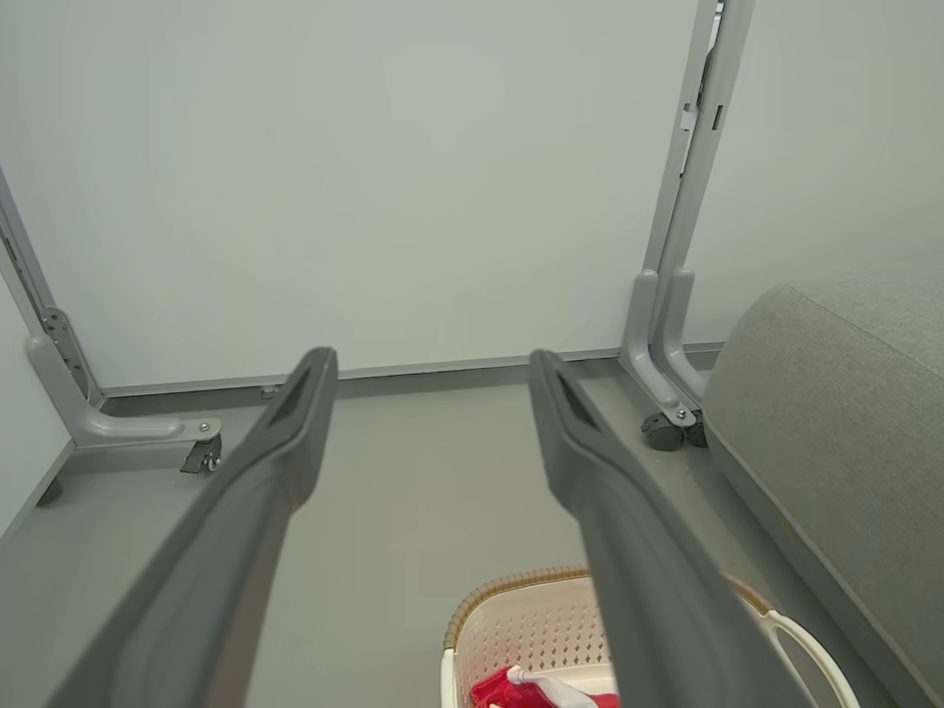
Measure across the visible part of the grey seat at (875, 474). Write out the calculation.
Real size ≈ 40.8 cm
Edges: (875, 275), (875, 670)
Apparent size = 670 - 275 = 395 px
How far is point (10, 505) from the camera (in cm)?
57.4
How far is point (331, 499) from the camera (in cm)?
71.6
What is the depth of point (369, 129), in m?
0.662
